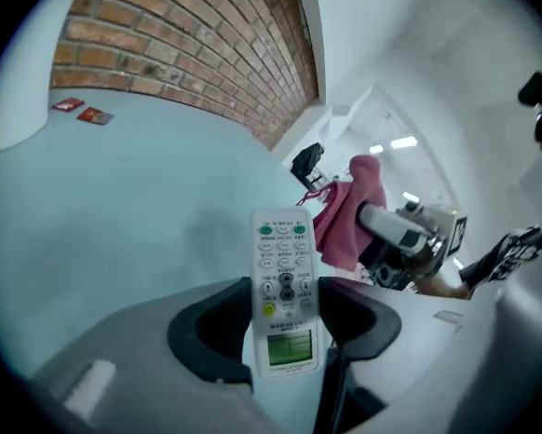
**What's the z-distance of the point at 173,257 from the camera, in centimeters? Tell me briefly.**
In this image, the depth of the point at 173,257 is roughly 14.2 cm.

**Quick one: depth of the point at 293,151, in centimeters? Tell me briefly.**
The range from the camera to the point at 293,151 is 163.2 cm.

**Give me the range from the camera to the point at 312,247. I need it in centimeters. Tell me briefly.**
From where the picture was taken, the point at 312,247 is about 9.3 cm away.

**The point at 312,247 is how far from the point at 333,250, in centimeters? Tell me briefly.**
Measured point to point, the point at 333,250 and the point at 312,247 are 4.2 cm apart.

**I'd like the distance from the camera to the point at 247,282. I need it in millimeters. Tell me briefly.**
The range from the camera to the point at 247,282 is 82 mm.

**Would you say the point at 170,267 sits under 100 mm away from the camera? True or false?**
false

